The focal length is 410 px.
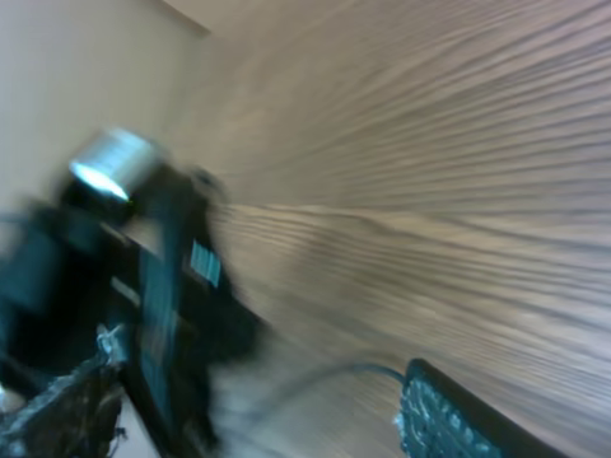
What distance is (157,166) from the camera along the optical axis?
203 mm

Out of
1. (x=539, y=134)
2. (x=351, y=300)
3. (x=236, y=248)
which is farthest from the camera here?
(x=236, y=248)

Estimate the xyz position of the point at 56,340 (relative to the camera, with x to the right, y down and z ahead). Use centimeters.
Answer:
(-9.3, 4.2, 14.6)

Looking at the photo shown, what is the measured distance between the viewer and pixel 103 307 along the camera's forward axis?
6.21 inches

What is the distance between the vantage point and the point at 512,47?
0.789 feet

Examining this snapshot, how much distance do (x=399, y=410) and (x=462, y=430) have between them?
6.48 inches

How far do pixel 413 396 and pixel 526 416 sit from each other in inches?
4.52

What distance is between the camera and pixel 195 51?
34.93 inches

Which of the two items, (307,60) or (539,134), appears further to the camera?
(307,60)

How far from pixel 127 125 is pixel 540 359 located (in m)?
0.84

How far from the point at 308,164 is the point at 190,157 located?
36.7 cm

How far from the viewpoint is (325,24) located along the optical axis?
43.4cm

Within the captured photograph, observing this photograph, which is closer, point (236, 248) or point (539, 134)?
point (539, 134)

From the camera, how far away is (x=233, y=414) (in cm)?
33.7

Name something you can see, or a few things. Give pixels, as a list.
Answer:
- thin cord [372,368]

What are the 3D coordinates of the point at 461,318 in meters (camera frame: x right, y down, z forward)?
(0.076, 0.044, 0.211)

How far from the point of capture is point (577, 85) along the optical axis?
204mm

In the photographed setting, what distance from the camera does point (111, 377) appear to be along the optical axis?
7.8 centimetres
